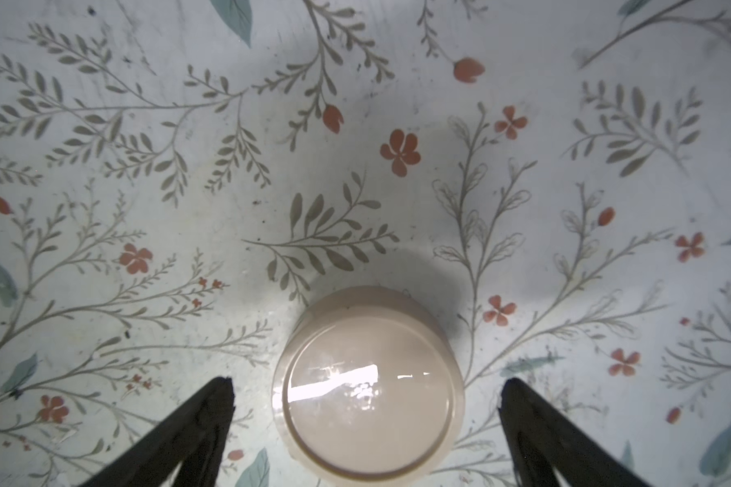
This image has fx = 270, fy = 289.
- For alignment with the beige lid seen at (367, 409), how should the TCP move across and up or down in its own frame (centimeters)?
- Left 0.2 cm / down 2.2 cm.
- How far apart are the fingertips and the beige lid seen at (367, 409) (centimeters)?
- About 2.4 cm.
